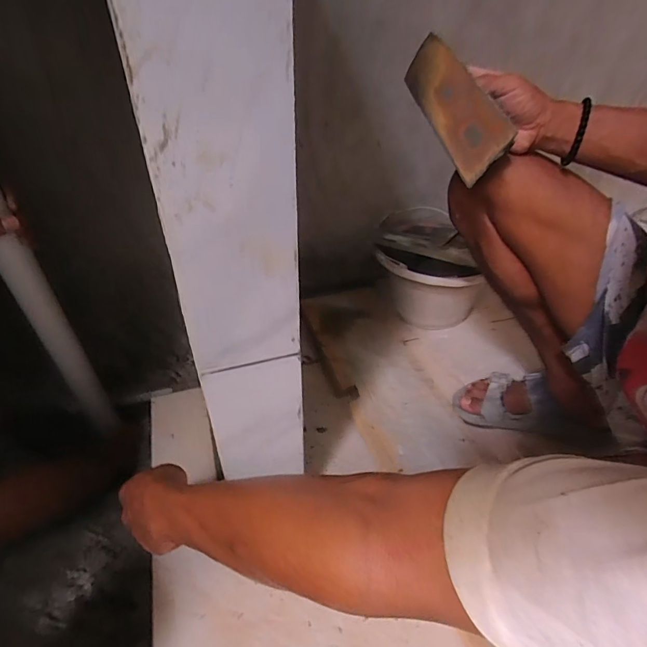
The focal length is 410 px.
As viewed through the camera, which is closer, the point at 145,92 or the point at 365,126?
the point at 145,92

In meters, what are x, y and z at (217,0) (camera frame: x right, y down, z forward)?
(-0.059, -0.182, 0.228)

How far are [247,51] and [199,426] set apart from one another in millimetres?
564

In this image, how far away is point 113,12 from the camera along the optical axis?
0.213 metres

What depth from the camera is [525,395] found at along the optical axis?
0.647 meters

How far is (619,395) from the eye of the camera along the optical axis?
48.2 cm

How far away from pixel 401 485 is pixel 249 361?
8.05 inches

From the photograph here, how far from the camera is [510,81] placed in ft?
1.448

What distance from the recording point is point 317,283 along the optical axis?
1006 mm

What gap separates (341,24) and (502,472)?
2.507 ft

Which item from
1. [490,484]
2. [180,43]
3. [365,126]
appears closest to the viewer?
[490,484]

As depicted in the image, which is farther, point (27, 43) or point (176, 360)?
point (176, 360)

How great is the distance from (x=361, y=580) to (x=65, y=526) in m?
0.561

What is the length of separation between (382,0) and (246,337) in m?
0.673

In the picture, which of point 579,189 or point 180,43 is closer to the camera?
point 180,43

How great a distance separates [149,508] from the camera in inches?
13.90

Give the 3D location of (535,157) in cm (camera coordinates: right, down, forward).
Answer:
(25.7, -20.1, 49.0)

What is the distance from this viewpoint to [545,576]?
158mm

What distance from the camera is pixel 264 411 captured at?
440mm

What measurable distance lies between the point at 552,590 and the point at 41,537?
2.146ft

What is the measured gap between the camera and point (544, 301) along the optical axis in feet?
1.849

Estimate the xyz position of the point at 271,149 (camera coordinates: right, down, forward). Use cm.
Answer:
(-3.6, -12.0, 28.0)

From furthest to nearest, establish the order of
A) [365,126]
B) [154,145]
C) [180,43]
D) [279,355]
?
1. [365,126]
2. [279,355]
3. [154,145]
4. [180,43]
